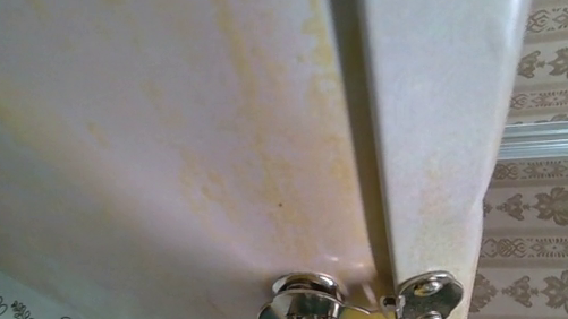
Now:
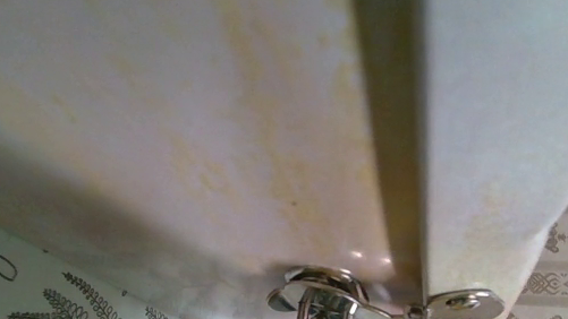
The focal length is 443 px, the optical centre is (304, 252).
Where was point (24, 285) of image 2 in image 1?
out of view
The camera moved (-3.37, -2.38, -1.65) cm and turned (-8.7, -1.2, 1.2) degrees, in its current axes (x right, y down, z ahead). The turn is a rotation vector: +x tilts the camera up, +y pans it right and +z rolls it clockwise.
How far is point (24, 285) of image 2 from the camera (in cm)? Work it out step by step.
In image 1: out of view, so can't triangulate
Estimated depth: about 8.1 cm
